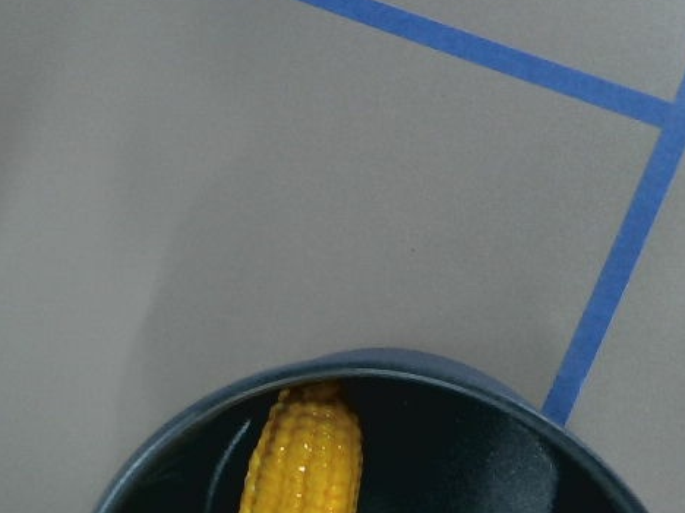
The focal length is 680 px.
### Determine whether the spot at (136, 369) is positioned at a distance of less than 600 mm from the camera. Answer yes or no.
Yes

### In this picture, how far from the camera is the spot at (495, 190) in millimeters?
258

### How far from the camera would you say the spot at (381, 54) is in millimeters?
265

### What distance is the spot at (684, 208) from the camera at in millimeters?
248

### The spot at (603, 94) to the spot at (684, 208), how far in millimeters?
51

### Tell me the distance from the viewpoint to the spot at (147, 37). In millimeters, please.
278

### Let me check the distance from the spot at (147, 37) to the spot at (43, 174). In millimeters, please.
73

